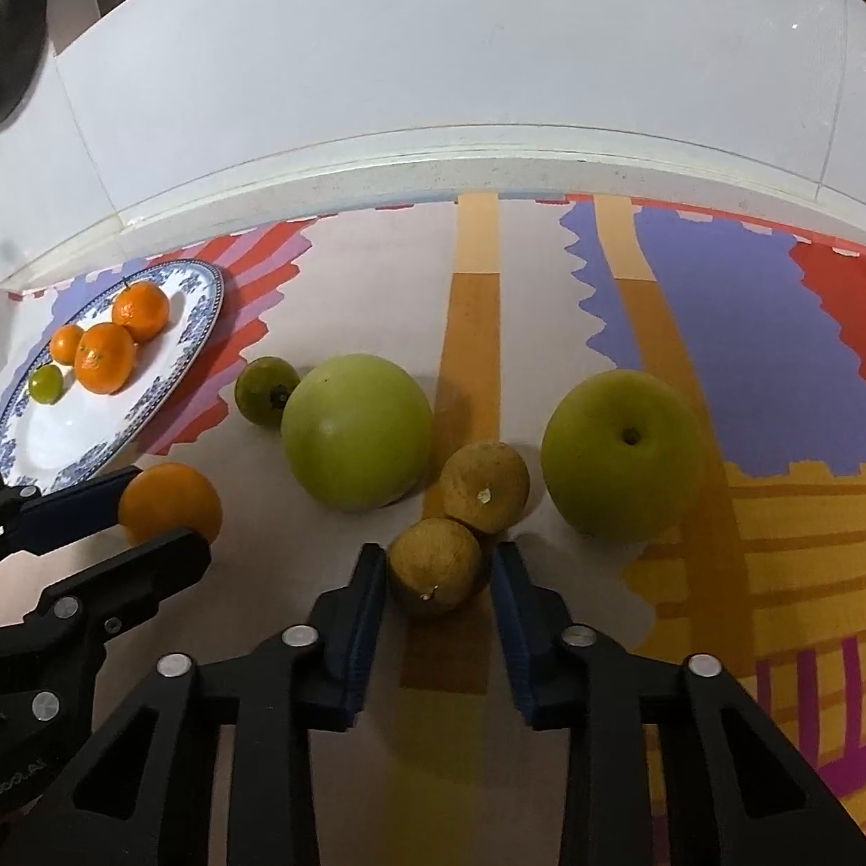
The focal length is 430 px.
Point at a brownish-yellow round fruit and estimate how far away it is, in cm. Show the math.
Location: (437, 556)
Opposite edges: (389, 571), (481, 560)
Size in the image = √((481 - 389)² + (571 - 560)²) = 93 px
True size ≈ 2.5 cm
Depth = focal length · true size / size in the image = 430 · 2.5 / 93 = 11.6 cm
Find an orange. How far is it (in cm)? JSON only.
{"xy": [167, 496], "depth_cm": 11.2}
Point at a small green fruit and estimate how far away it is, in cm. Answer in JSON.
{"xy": [267, 380], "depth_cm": 15.6}
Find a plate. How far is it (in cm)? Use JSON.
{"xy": [70, 440], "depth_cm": 18.3}
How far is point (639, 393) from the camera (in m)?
0.103
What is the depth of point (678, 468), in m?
0.097
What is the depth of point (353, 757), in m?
0.097
